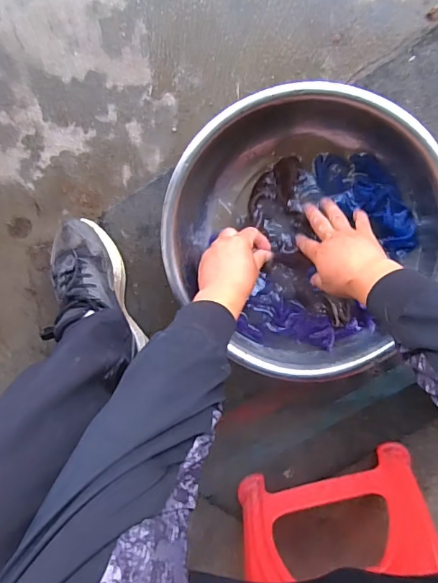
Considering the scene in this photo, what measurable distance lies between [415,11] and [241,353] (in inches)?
23.23

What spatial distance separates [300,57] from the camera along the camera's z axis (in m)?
0.628

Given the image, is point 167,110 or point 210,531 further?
point 210,531

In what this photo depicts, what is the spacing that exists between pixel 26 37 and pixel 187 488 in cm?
70.1

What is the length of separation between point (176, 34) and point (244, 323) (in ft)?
1.538

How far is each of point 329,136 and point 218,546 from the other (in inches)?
29.65

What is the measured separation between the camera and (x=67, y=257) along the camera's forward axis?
696mm

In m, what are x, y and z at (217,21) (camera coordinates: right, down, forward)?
(-0.003, -0.424, 0.624)

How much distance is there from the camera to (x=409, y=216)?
0.623 m

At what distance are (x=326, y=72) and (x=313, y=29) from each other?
69 mm

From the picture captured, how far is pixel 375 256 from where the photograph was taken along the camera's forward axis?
515mm

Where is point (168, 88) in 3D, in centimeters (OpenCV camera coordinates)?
(-8.2, -33.2, 66.7)

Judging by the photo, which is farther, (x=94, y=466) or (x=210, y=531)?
(x=210, y=531)

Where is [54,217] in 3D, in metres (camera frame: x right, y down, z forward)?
(-0.279, -0.130, 0.746)

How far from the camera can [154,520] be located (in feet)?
0.956

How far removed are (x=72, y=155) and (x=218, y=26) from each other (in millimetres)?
320

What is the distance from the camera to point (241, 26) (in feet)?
2.045

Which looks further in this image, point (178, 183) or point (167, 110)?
point (167, 110)

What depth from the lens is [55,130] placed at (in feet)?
2.326

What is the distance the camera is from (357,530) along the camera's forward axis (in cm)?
80.1

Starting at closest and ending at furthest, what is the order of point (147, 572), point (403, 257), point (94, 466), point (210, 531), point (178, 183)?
1. point (147, 572)
2. point (94, 466)
3. point (178, 183)
4. point (403, 257)
5. point (210, 531)

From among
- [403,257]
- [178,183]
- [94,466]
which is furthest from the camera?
[403,257]

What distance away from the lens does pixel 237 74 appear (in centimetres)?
64.5
